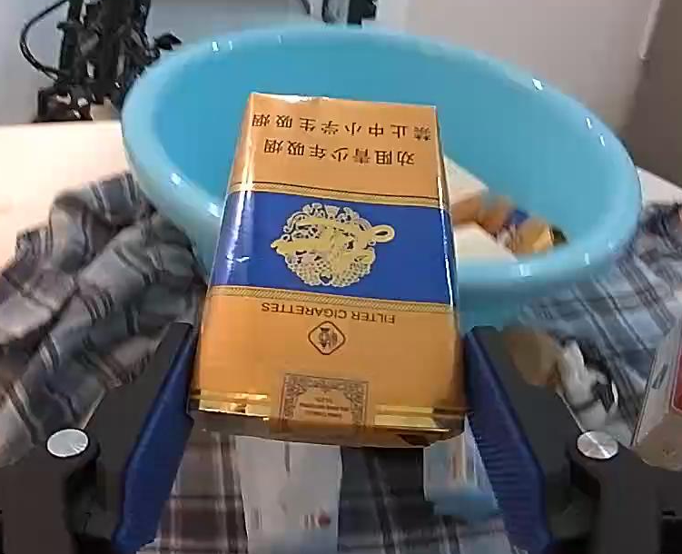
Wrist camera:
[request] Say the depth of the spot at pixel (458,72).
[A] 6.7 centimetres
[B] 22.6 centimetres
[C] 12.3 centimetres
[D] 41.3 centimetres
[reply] [D]
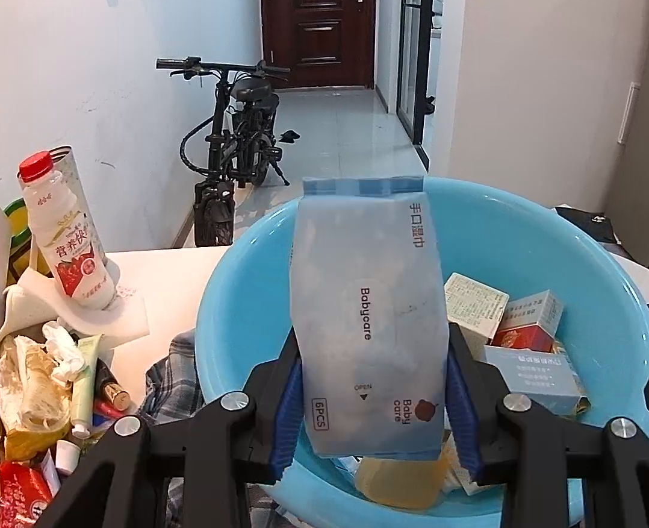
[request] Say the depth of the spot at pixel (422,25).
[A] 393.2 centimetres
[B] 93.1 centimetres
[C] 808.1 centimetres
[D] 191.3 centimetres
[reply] [D]
